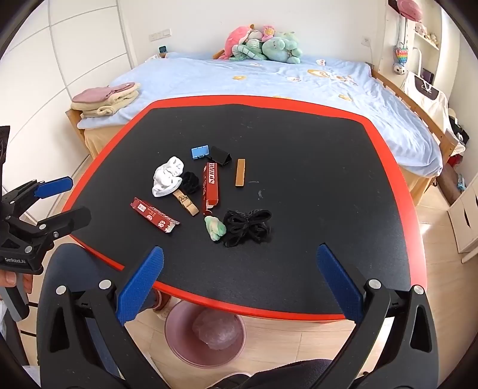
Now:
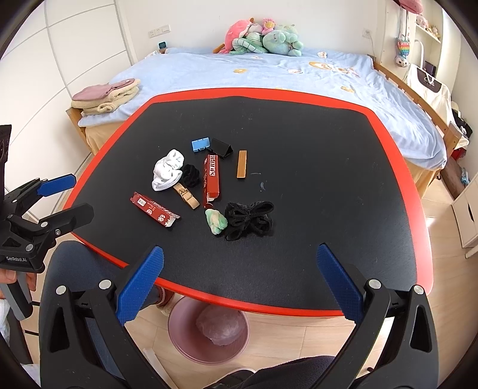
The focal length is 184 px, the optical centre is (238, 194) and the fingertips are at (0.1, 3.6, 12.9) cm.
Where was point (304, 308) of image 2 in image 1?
[302, 312]
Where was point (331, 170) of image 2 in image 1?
[327, 178]
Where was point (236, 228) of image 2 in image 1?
[235, 235]
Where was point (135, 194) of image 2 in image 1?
[135, 199]
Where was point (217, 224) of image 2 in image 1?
[216, 231]
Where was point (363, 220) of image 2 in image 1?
[358, 227]
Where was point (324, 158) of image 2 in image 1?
[321, 167]
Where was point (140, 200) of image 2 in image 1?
[140, 206]
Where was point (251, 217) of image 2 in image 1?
[250, 225]
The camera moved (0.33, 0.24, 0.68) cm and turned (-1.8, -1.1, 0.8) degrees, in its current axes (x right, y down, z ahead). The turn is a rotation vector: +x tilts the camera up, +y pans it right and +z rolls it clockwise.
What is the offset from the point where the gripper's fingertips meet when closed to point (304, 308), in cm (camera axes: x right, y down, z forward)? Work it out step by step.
Same point in image 1: (302, 312)
Lens distortion: too large to triangulate
Depth by eye: about 16.0 cm
Right of the camera: about 7.1 cm
Down from the camera: about 12.2 cm
Offset = (right, down, depth) - fingertips = (7.1, 12.2, 16.0) - (0.1, 3.6, 12.9) = (7.0, 8.6, 3.1) cm
Between the fingers? no
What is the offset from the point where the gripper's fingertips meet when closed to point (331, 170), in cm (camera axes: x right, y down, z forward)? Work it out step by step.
Same point in image 1: (327, 178)
Lens distortion: too large to triangulate
Depth by eye: about 26.9 cm
Right of the camera: about 14.9 cm
Down from the camera: about -3.9 cm
Offset = (right, down, depth) - fingertips = (14.9, -3.9, 26.9) - (0.1, 3.6, 12.9) = (14.8, -7.5, 14.0) cm
Between the fingers? no
